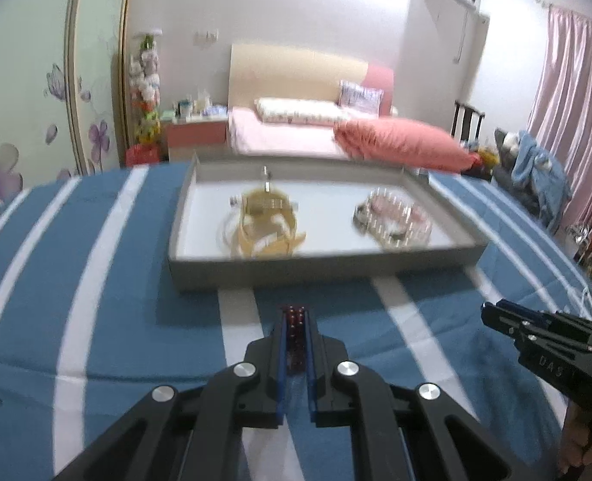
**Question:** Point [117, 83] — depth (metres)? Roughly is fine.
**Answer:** Approximately 1.40 metres.

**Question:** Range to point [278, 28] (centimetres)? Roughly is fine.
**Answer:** Approximately 162 centimetres.

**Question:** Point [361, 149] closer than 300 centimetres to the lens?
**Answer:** Yes.

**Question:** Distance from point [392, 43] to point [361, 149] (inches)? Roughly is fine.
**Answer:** Approximately 63 inches.

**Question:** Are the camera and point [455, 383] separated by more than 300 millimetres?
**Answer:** No.

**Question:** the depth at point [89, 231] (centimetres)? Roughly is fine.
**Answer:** Approximately 23 centimetres.

